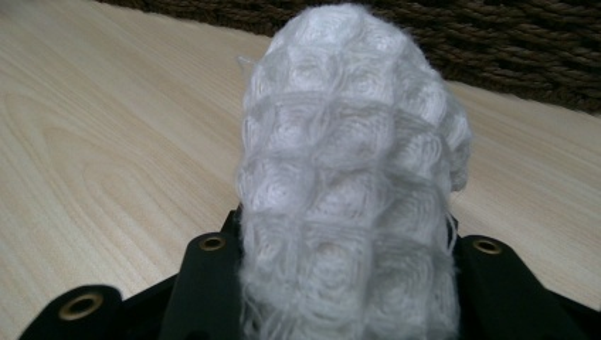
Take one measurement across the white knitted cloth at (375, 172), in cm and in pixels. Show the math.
Actual size ≈ 5.8 cm
Endpoints: (240, 172), (465, 172)
Size in the image = 465 − 240 = 225 px
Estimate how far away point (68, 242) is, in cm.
13.9
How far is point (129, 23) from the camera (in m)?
0.211
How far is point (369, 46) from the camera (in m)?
0.070
